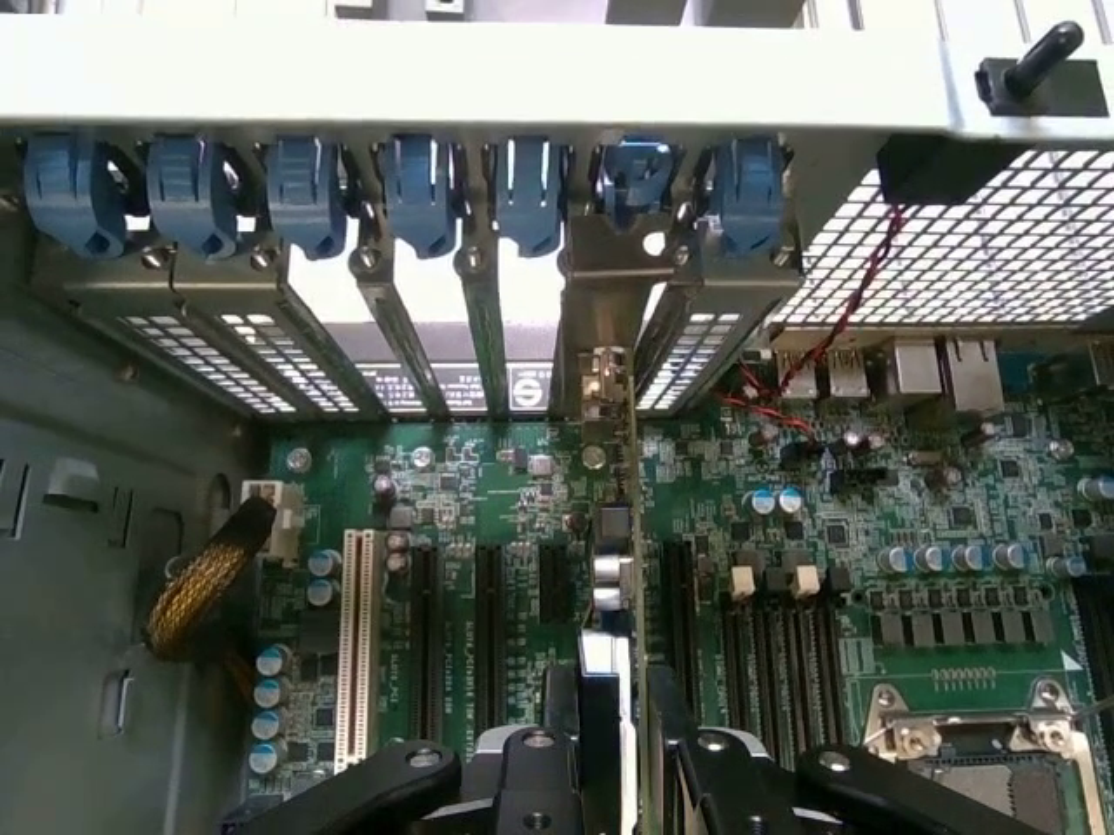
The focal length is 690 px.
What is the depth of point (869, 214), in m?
0.149
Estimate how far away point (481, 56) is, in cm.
9.6
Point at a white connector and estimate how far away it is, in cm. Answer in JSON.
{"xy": [355, 644], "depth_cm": 21.1}
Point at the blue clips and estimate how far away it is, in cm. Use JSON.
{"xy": [402, 183], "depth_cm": 11.9}
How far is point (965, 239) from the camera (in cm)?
16.2
